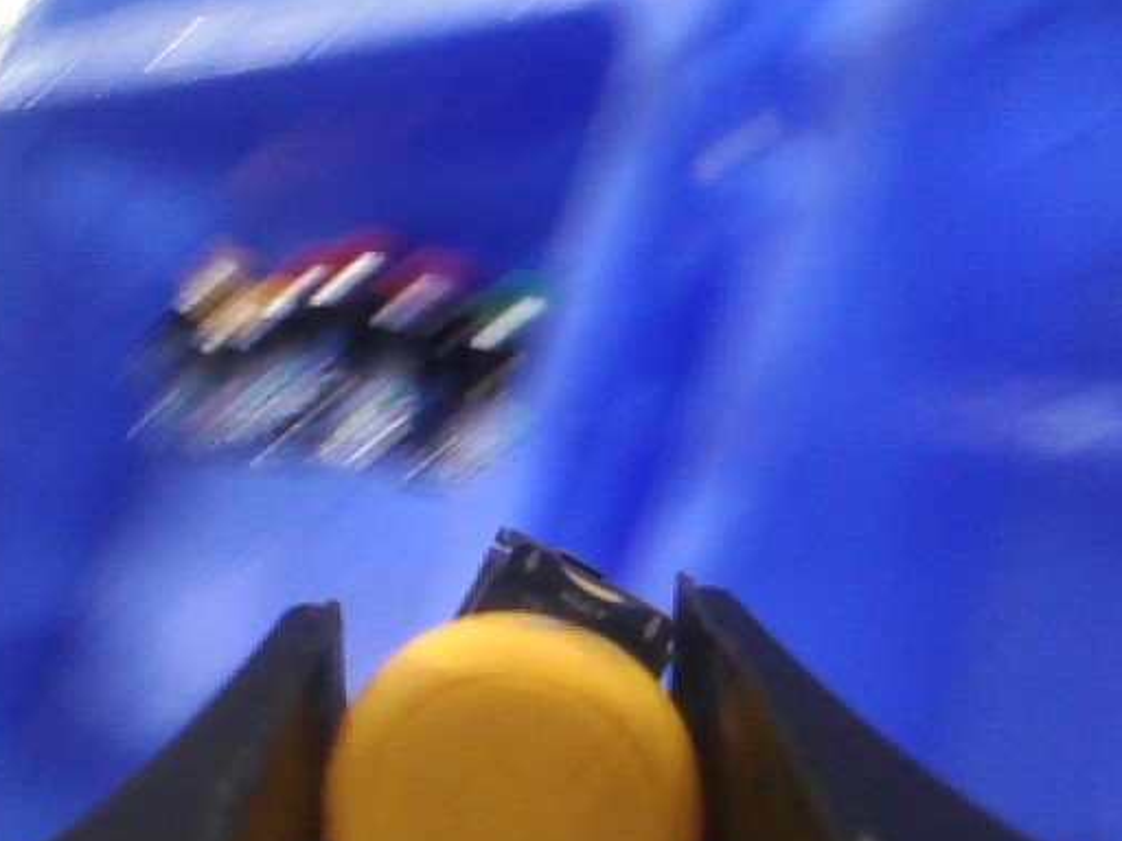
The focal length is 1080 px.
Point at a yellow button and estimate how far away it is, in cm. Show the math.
Position in the image: (513, 772)
Endpoints: (327, 773), (697, 773)
Span in pixels = 697 − 327 = 370 px
Actual span ≈ 3.5 cm
Distance from the camera = focal length × actual span ÷ span in pixels = 1080 × 3.5 ÷ 370 = 10.2 cm
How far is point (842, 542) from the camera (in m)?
0.24
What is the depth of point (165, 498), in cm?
60.3
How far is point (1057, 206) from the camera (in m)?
0.30
